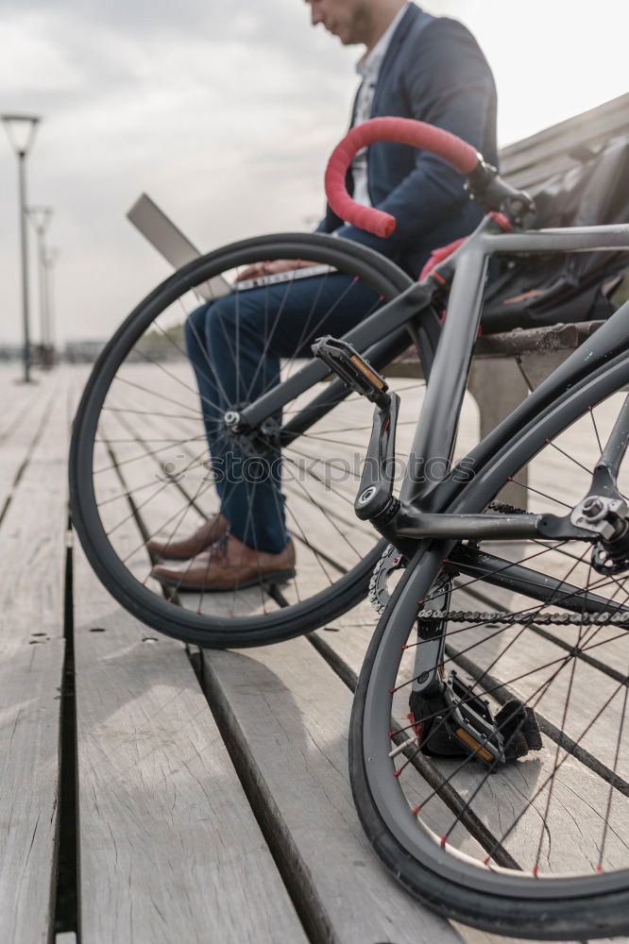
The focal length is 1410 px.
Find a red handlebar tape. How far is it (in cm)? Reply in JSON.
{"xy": [389, 133], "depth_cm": 217.5}
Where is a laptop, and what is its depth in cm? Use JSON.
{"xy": [189, 252], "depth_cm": 258.3}
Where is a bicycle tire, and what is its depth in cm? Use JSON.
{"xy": [89, 446], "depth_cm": 240.2}
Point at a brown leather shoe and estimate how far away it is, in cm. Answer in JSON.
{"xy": [229, 568], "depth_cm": 266.6}
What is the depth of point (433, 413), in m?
1.961
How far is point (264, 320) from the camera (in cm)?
259.7
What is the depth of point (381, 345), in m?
2.308
